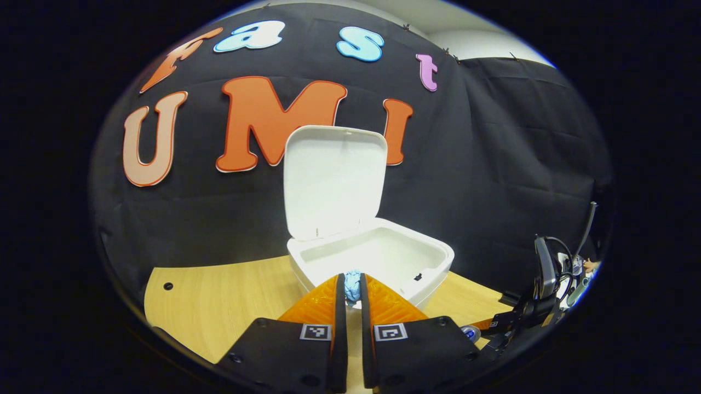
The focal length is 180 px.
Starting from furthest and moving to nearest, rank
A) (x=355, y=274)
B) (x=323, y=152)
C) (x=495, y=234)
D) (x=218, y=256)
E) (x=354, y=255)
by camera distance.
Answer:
(x=495, y=234) > (x=218, y=256) > (x=354, y=255) > (x=323, y=152) > (x=355, y=274)

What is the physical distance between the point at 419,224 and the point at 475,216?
280 millimetres

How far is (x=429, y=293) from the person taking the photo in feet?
0.667

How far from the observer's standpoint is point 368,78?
20.16 inches

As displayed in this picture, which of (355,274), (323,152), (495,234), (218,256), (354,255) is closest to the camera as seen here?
(355,274)

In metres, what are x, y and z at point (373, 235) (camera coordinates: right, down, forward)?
(0.051, 0.087, 0.361)

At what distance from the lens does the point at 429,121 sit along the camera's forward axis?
714 millimetres

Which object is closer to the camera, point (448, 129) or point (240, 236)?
point (240, 236)

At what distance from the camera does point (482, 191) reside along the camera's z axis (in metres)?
0.562

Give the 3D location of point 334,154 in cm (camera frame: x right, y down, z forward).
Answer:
(-2.4, -8.5, 28.2)

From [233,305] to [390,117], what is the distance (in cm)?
92.9

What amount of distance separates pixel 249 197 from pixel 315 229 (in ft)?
0.957

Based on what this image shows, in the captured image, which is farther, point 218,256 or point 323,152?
point 218,256

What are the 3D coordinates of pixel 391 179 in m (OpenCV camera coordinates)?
(0.177, -0.093, 0.709)

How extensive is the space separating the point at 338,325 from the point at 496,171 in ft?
2.531

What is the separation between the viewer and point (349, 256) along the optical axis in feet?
1.104

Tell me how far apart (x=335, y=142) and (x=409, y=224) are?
2.208ft

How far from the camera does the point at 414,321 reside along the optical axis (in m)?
0.064

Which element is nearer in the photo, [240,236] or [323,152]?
[323,152]

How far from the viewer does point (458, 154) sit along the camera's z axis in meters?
0.631

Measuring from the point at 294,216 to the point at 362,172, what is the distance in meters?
0.154

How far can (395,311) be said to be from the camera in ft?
0.272

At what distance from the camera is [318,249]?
288 mm
